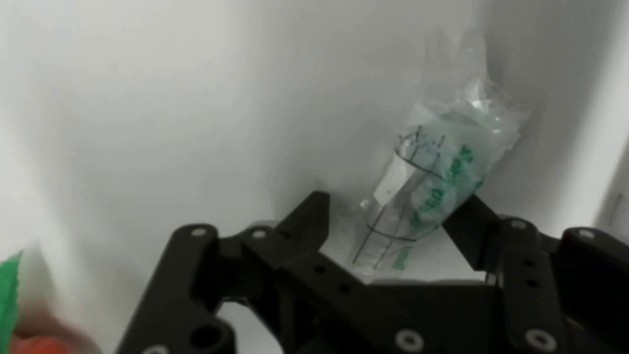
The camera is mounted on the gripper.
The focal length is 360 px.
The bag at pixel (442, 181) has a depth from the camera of 5 in.
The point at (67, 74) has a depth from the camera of 5 in.
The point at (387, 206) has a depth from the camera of 6 in.
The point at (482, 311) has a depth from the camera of 3 in.
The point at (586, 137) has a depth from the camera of 6 in.
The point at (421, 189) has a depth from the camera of 6 in.
